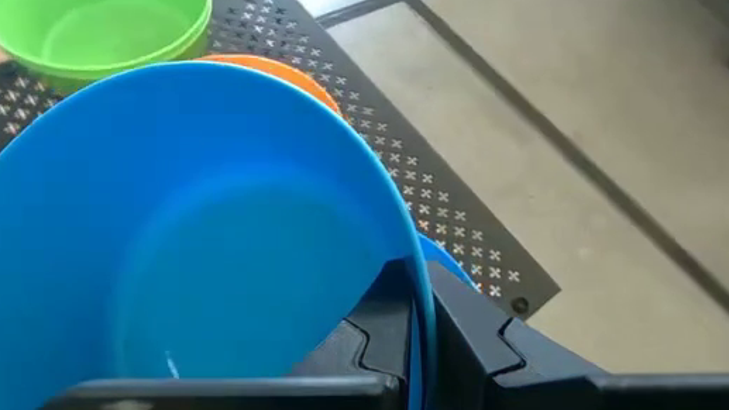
Of pixel (353, 123) and pixel (168, 50), the lower depth value goes to pixel (168, 50).
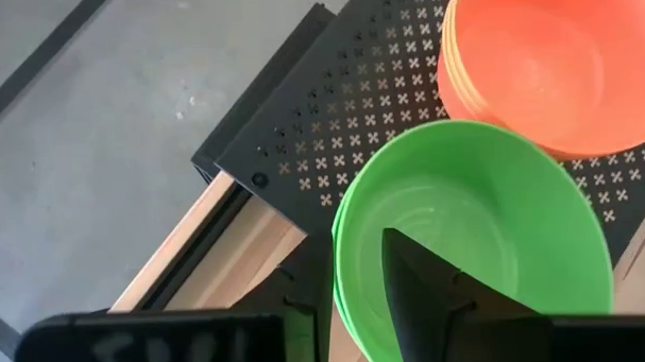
Of pixel (130, 335) and pixel (193, 263), the lower depth value goes to pixel (130, 335).
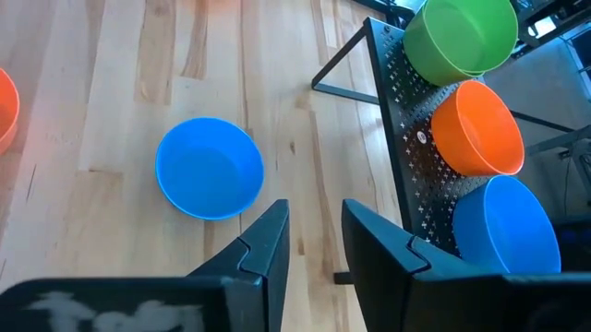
Of pixel (233, 167) and pixel (502, 90), the lower depth value goes to pixel (233, 167).
